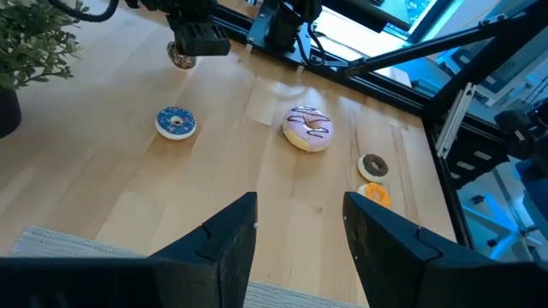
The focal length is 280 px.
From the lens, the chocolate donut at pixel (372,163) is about 44.3 centimetres away.
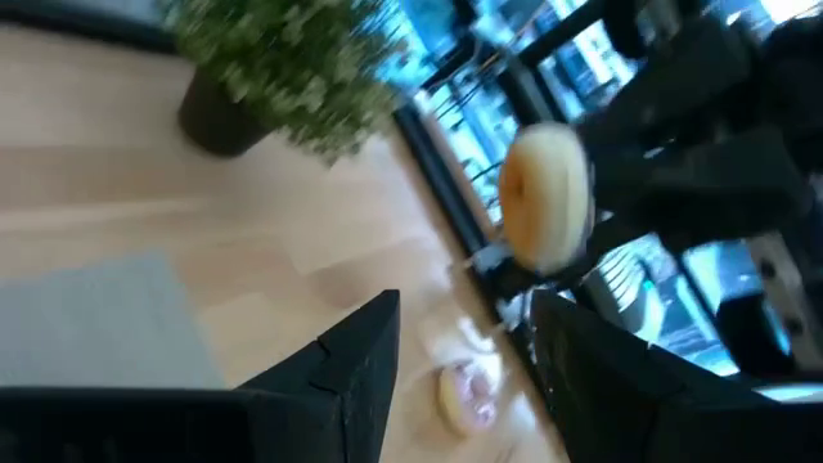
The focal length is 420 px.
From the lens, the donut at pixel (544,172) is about 13.1 centimetres away.
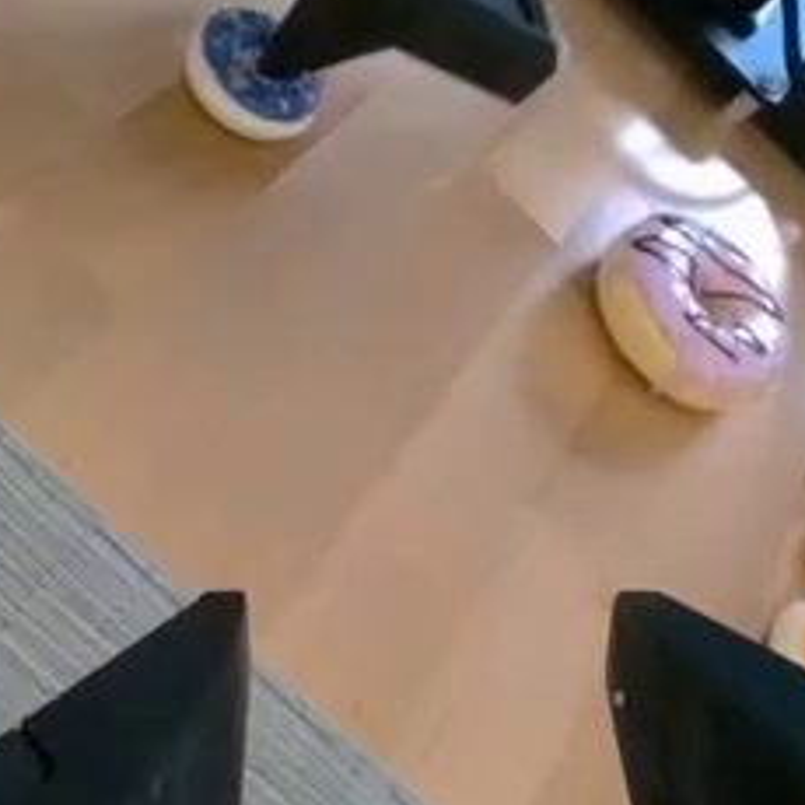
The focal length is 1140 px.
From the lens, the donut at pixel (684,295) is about 42.7 centimetres away.
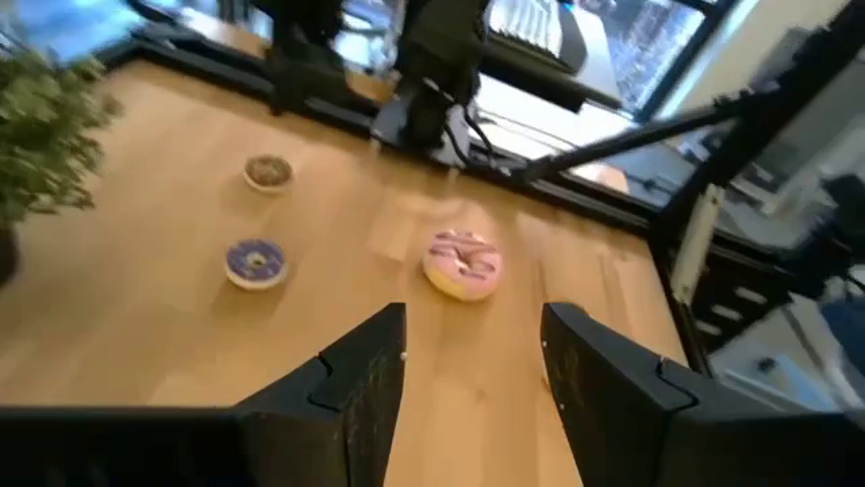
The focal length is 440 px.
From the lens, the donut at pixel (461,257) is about 43.2 centimetres away.
